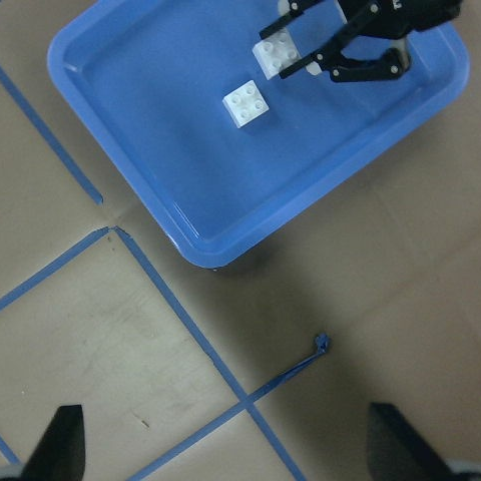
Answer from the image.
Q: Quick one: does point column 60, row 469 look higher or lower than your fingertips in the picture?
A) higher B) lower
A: B
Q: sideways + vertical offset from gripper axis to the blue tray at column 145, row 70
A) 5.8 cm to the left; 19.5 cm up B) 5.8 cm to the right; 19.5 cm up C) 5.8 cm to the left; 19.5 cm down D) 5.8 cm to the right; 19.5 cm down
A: A
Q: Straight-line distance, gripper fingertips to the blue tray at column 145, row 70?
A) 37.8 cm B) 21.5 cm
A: A
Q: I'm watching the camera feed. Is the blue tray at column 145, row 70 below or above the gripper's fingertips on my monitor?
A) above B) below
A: A
